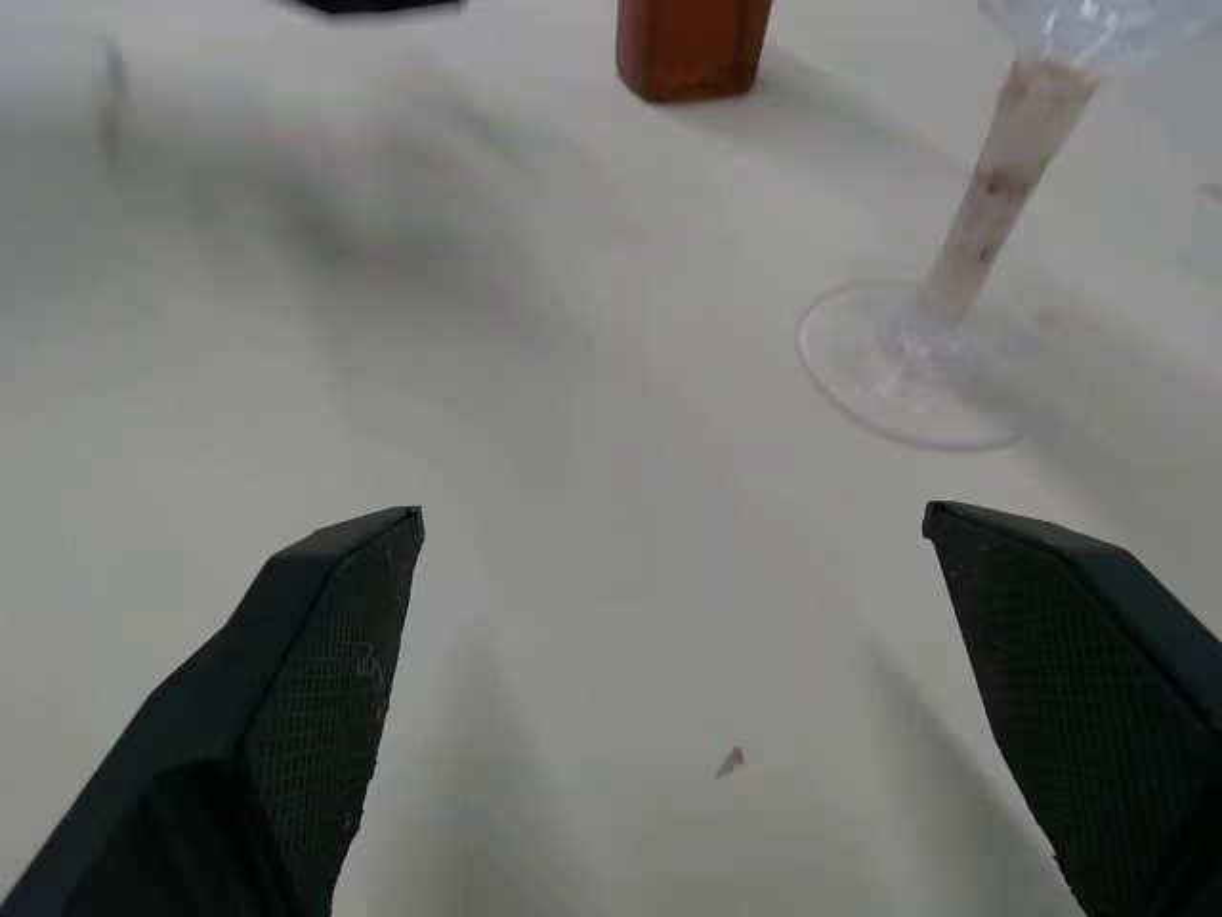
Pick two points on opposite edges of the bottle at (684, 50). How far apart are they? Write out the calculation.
Real size ≈ 6.0 cm
Edge pixels: (617, 50), (760, 50)
Apparent size = 760 - 617 = 143 px
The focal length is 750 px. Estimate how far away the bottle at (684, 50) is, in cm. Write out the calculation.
Distance from the camera = focal length * real size / apparent size = 750 * 6.0 / 143 = 31.5 cm
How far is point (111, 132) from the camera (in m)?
0.269
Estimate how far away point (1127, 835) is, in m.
0.064
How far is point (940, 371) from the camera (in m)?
0.208
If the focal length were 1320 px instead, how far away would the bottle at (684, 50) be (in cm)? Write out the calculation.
Distance from the camera = focal length * real size / apparent size = 1320 * 6.0 / 143 = 55.4 cm
